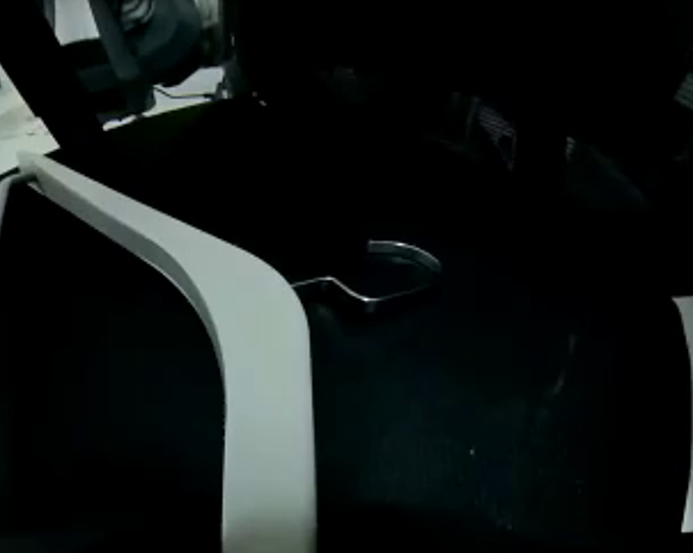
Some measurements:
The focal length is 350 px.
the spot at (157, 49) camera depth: 599 millimetres.
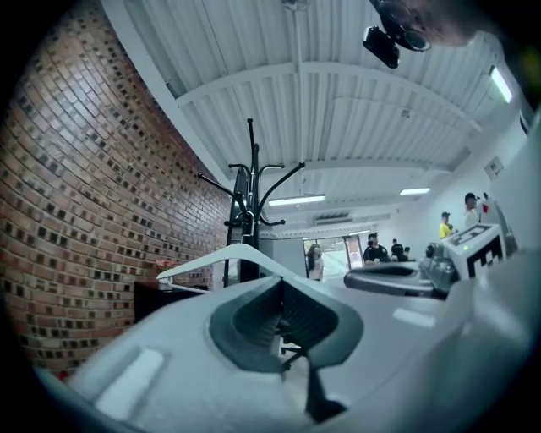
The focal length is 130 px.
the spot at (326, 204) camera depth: 3261 millimetres.
